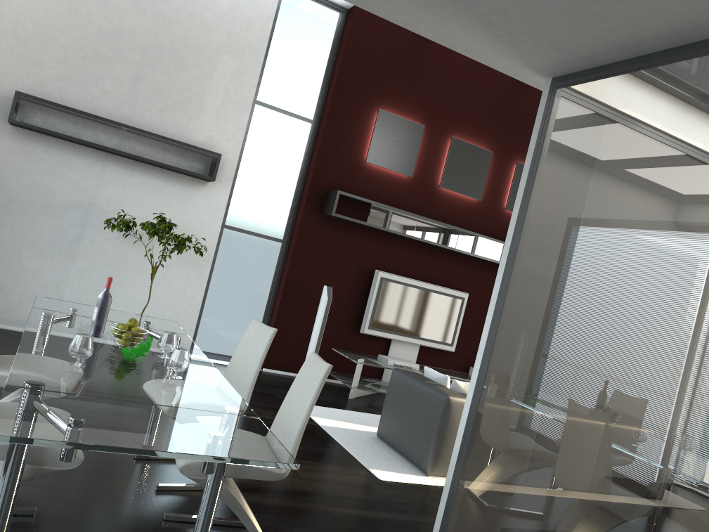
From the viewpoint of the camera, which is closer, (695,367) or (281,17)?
(695,367)

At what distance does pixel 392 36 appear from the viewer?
768 centimetres

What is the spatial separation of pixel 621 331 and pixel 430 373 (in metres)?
2.98

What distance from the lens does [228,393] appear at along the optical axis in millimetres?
2821

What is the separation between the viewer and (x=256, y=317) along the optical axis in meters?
7.53

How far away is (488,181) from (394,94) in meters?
1.80

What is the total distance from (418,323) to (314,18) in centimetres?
397

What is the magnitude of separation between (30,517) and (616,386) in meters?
2.61

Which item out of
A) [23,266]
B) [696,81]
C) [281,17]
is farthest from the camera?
[281,17]

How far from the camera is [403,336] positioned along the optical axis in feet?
26.1

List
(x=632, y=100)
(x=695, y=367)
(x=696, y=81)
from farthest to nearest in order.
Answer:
(x=632, y=100) > (x=696, y=81) > (x=695, y=367)

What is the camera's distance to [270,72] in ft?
24.0

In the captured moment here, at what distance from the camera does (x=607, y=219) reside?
112 inches

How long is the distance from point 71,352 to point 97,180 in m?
4.30

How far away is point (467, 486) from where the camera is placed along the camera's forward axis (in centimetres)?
327

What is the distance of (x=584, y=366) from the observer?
9.07ft

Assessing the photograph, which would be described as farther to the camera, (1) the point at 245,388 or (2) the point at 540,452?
(1) the point at 245,388

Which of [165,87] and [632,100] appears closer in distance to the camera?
[632,100]

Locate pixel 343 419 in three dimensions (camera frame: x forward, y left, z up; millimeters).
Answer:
(5965, 101, -1472)

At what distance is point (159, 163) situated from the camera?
252 inches

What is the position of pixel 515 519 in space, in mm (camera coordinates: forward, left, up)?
(2919, -753, -1187)

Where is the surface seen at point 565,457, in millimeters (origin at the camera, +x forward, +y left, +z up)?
(2742, -926, -843)

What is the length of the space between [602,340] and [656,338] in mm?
264
